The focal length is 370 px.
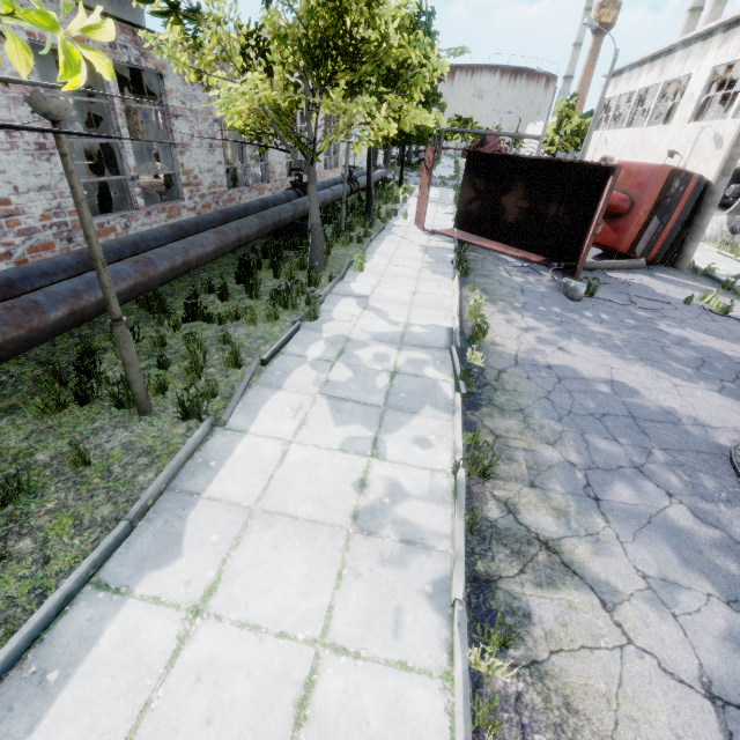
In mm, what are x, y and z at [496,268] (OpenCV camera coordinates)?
(4061, -3245, 11867)

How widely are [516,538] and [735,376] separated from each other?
6.52m

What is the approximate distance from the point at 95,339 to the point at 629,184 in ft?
52.4

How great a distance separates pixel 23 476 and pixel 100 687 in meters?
2.47

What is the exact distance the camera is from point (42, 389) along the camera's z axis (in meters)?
4.96

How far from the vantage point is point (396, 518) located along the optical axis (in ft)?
12.4

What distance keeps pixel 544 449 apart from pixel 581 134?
6112 centimetres

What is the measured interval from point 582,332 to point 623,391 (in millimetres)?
2300

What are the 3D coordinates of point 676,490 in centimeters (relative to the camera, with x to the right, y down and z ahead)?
(365, 144, 440)

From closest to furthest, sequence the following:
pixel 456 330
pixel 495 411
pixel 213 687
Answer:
pixel 213 687 < pixel 495 411 < pixel 456 330

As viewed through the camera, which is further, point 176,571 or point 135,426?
point 135,426

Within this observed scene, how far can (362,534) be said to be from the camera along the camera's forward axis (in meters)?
3.60

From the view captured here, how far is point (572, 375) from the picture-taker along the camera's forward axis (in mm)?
6520

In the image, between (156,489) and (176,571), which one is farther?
(156,489)

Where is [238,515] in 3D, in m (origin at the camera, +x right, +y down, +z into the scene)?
(-1.30, 1.44, 3.67)

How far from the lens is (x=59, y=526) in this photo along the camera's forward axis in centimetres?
342

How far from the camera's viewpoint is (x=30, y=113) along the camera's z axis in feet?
22.8

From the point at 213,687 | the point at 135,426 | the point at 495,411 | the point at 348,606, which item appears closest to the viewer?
the point at 213,687

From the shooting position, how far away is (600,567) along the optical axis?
350cm

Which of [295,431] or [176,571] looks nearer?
[176,571]

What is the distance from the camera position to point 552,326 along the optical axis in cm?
827

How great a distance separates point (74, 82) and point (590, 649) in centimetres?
475

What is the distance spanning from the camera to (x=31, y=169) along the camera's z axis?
7.11 m
